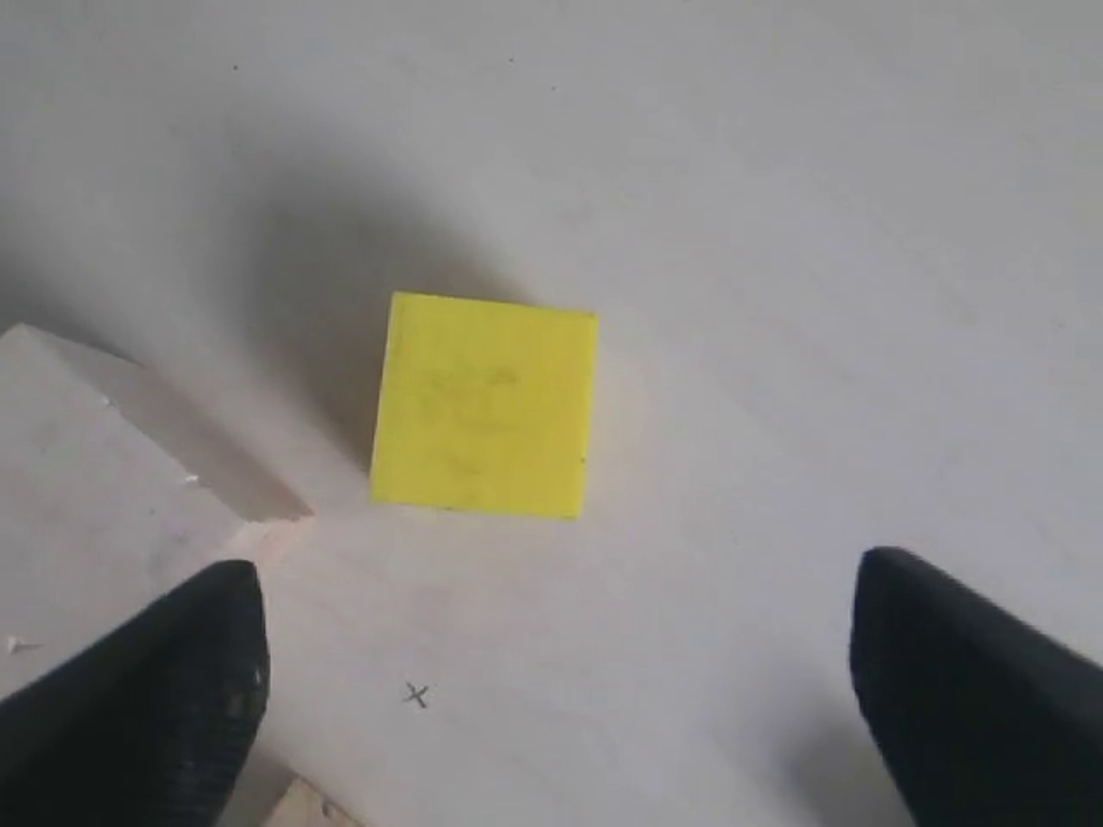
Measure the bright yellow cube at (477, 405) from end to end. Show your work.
Physical size: about 5.7 cm
Edge pixels: (381, 395), (590, 417)
Size in the image = sqrt((590 - 381)^2 + (417 - 395)^2) = 210 px
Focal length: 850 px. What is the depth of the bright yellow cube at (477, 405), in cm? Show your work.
Distance = focal length * physical size / size in the image = 850 * 5.7 / 210 = 23.1 cm
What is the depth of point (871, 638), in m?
0.12
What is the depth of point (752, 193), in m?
0.32
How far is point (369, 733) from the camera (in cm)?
28.4
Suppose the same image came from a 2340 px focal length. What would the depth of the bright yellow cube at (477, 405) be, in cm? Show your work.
Distance = focal length * physical size / size in the image = 2340 * 5.7 / 210 = 63.5 cm
